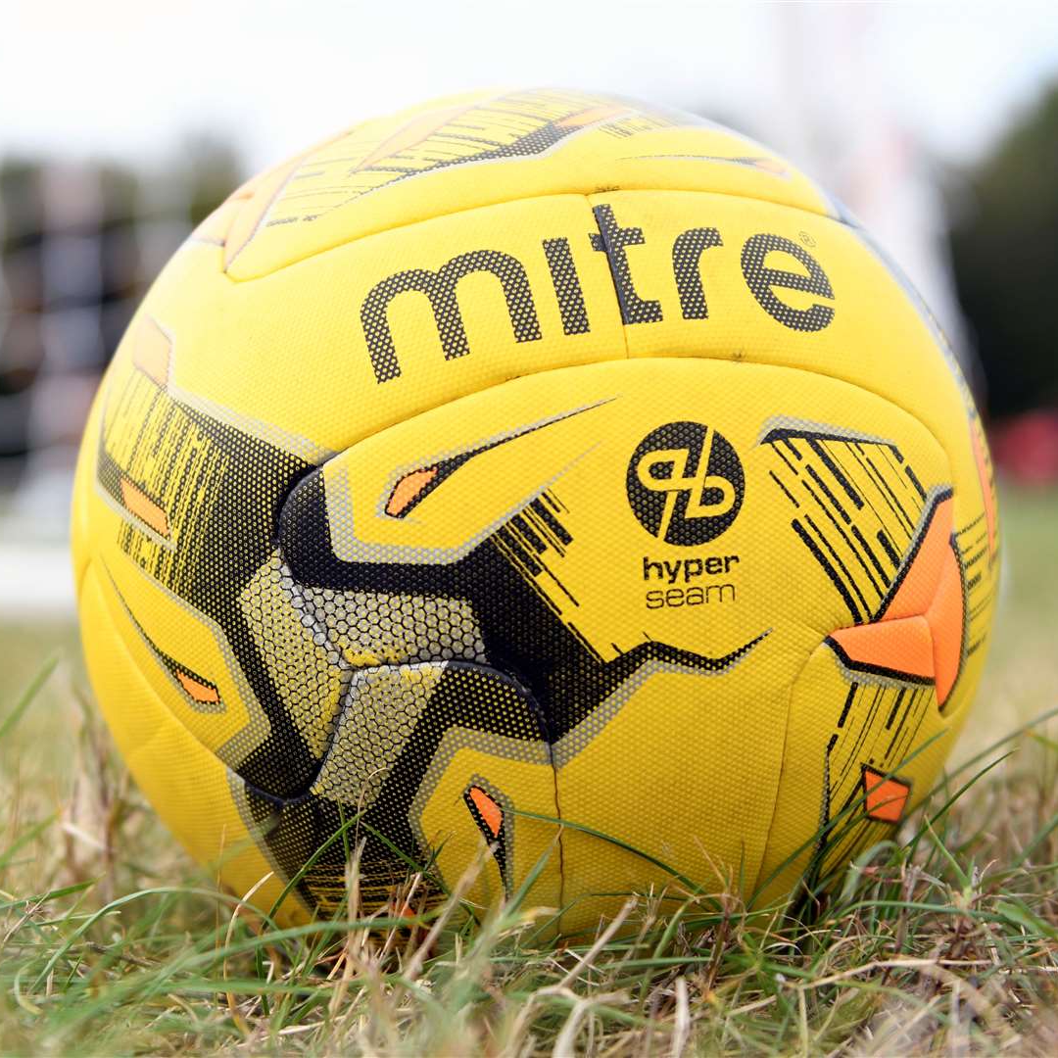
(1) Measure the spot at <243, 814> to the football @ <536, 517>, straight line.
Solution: It's about 4.3 in.
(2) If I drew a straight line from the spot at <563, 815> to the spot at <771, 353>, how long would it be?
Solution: It comes to 4.8 in.
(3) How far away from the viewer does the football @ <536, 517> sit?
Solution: Depth: 18.1 in.
